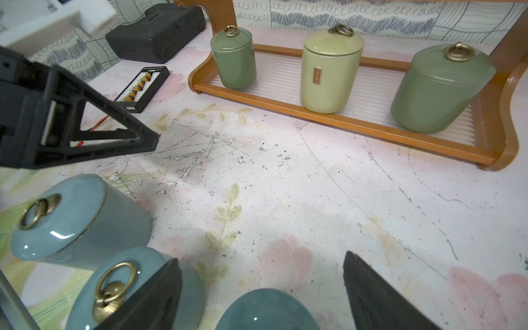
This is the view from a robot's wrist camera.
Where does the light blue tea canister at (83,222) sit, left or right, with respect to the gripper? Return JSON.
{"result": "left"}
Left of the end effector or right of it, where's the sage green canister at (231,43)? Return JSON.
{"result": "left"}
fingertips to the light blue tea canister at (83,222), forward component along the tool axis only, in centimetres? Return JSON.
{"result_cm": 5.9}
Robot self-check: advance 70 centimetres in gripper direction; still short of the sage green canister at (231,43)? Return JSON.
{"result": false}
